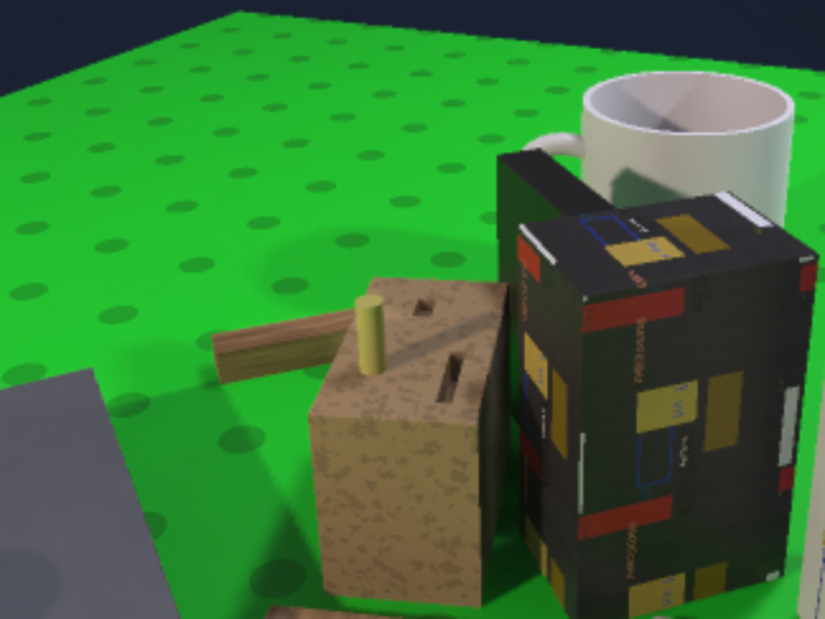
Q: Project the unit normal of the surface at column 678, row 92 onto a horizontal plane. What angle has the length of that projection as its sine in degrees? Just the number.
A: 90
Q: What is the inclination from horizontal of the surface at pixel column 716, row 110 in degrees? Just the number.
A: 90
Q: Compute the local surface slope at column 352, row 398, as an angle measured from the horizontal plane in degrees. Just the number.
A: 0
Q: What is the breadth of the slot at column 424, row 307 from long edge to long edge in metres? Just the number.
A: 0.007
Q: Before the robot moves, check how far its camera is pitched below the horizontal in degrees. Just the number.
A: 28
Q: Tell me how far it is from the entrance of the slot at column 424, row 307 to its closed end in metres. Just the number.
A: 0.005
